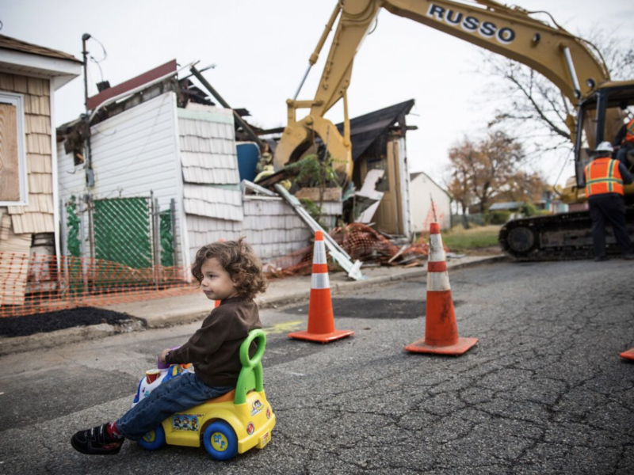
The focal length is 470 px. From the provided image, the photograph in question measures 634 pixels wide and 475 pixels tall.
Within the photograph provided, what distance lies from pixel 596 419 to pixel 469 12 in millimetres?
9741

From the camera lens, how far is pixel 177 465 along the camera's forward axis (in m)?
2.22

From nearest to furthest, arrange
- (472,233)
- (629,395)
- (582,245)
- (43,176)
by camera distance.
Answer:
(629,395) → (43,176) → (582,245) → (472,233)

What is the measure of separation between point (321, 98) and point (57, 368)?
9461 millimetres

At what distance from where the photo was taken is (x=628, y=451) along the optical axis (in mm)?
2119

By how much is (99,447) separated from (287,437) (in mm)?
927

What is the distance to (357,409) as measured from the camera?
9.01 feet

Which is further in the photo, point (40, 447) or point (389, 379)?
point (389, 379)

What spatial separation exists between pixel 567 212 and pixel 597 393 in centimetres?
903

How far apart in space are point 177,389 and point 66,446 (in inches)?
29.2

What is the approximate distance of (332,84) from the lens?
39.0 ft

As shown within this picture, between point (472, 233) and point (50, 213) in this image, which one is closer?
point (50, 213)

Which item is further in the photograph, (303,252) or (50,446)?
(303,252)

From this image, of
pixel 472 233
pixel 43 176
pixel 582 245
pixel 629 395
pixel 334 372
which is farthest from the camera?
pixel 472 233

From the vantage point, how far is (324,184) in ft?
37.5

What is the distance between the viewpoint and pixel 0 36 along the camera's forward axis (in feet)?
22.8

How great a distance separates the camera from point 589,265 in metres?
8.92

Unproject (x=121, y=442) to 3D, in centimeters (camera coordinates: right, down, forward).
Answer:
(-99, 104, 236)

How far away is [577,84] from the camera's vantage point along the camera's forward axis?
9539 millimetres

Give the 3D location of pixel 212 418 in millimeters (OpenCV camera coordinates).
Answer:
(-511, 887, 2287)

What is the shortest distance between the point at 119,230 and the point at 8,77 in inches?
131

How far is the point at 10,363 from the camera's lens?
4305 millimetres

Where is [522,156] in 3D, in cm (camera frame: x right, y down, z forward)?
(937, -370, 2128)
